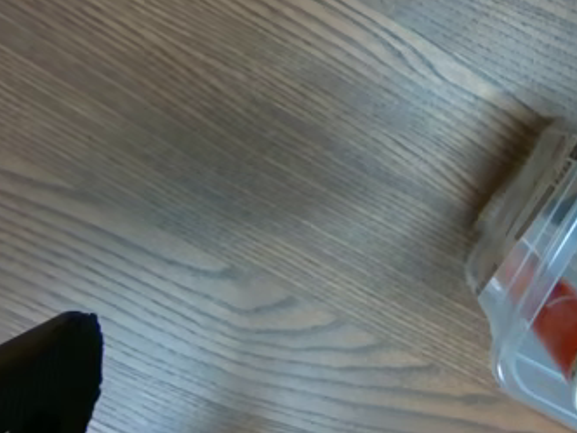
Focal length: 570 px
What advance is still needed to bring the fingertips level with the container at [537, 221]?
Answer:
around 14 cm
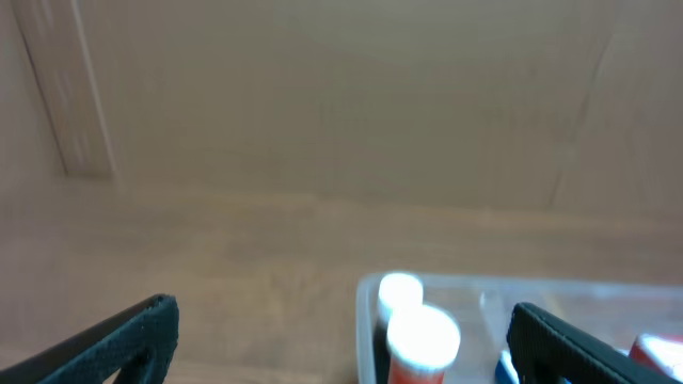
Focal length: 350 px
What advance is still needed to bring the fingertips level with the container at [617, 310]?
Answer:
around 22 cm
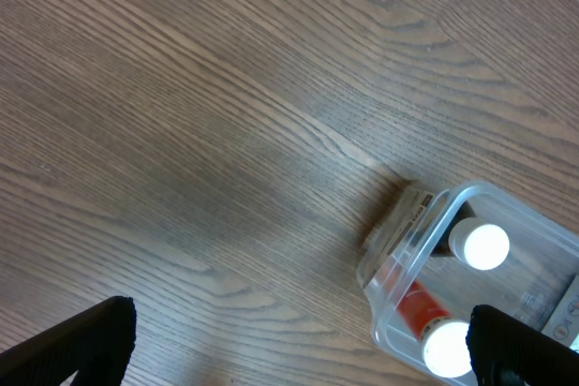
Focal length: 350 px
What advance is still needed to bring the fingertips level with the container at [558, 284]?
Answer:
around 21 cm
